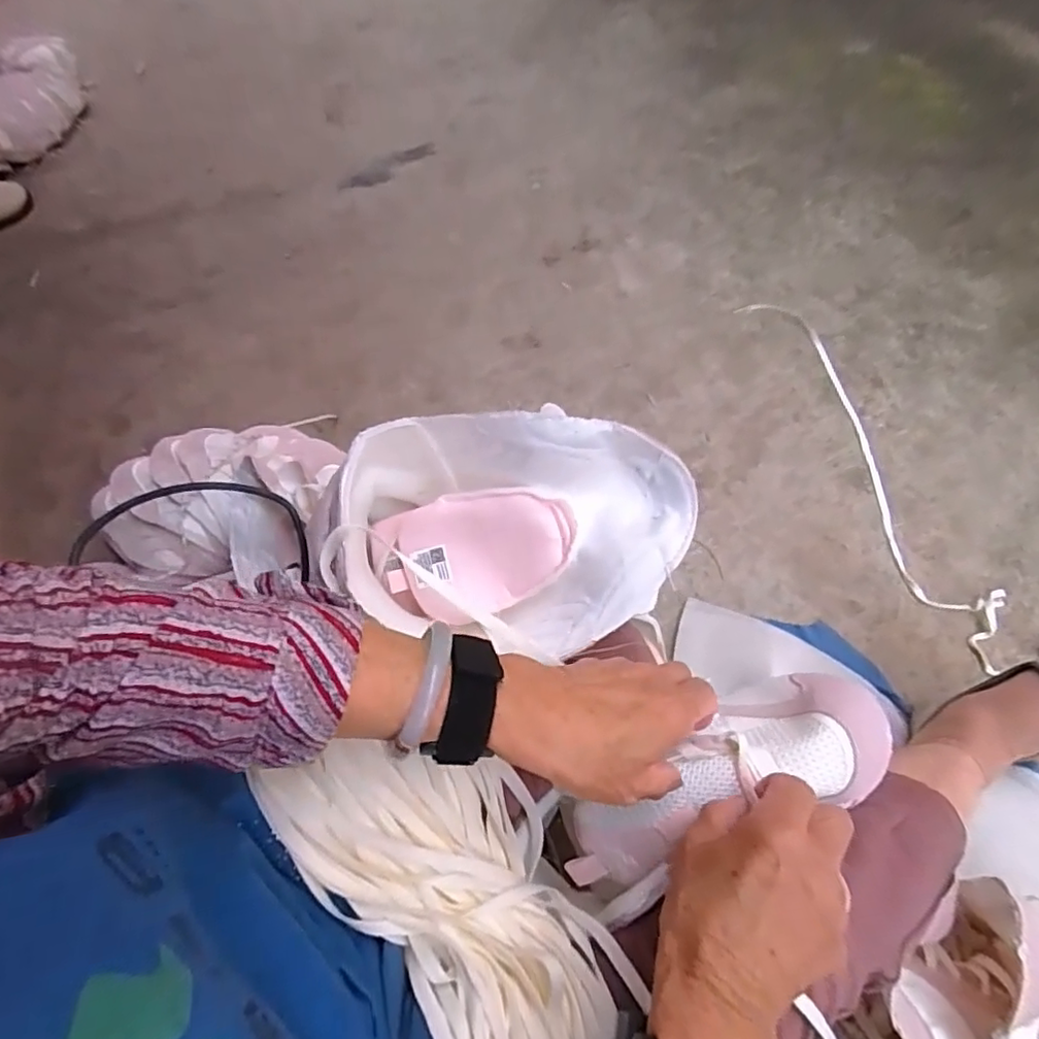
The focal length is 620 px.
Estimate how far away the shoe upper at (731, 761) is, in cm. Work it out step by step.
Edge pixels: (572, 827), (888, 715)
Actual span ≈ 20.8 cm
Span in the image = √((888 − 572)² + (827 − 715)²) = 335 px
Depth = focal length × actual span / span in the image = 620 × 20.8 / 335 = 38.5 cm
